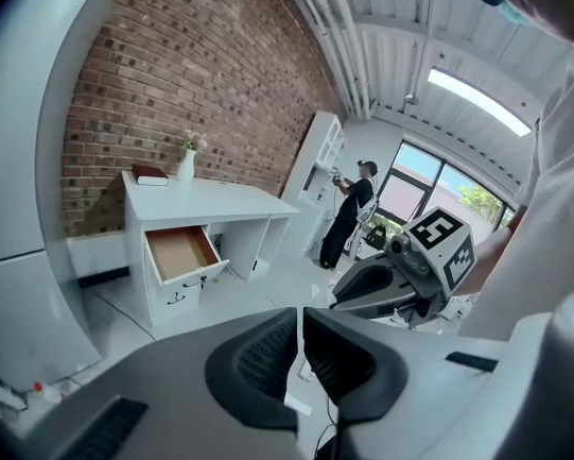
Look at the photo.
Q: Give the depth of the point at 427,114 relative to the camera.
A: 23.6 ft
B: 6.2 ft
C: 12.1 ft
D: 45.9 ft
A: B: 6.2 ft
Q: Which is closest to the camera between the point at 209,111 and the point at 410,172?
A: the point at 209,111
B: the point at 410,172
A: A: the point at 209,111
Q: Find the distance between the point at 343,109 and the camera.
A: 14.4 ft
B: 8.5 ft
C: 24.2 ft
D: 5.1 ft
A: B: 8.5 ft
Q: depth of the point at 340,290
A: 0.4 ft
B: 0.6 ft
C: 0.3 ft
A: B: 0.6 ft
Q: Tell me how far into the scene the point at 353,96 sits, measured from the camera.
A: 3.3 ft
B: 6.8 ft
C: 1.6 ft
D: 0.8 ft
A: B: 6.8 ft
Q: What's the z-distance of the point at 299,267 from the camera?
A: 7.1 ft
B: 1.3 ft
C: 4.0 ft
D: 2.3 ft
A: A: 7.1 ft
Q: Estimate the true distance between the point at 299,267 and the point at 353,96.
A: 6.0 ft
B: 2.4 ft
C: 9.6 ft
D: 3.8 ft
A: C: 9.6 ft
